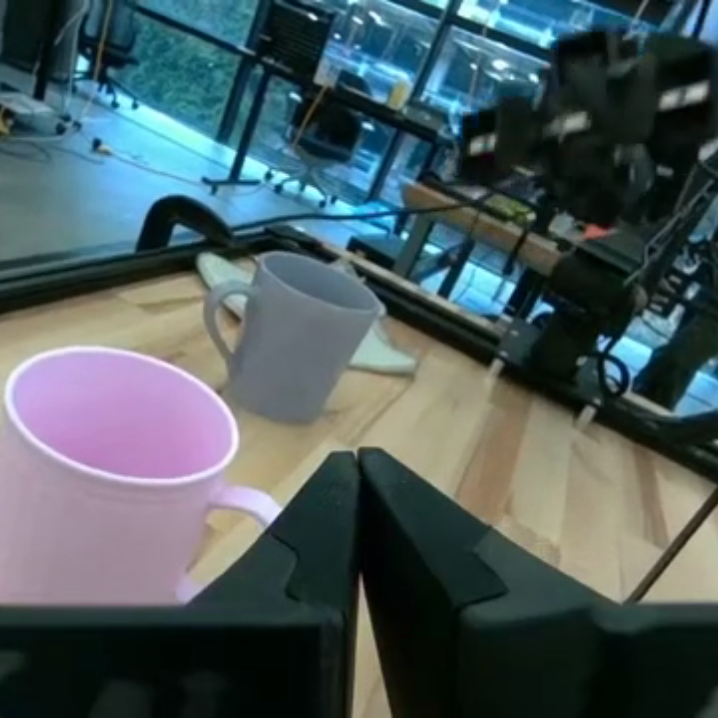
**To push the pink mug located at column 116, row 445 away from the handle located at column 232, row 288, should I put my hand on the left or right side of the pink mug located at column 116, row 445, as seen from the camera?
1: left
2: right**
2

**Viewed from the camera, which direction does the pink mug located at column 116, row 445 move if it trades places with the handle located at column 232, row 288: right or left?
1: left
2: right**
2

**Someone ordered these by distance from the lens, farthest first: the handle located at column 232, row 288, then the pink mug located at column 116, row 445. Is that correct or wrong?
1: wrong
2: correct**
2

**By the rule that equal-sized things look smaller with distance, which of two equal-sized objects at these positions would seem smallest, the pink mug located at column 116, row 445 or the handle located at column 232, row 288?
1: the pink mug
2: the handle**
2

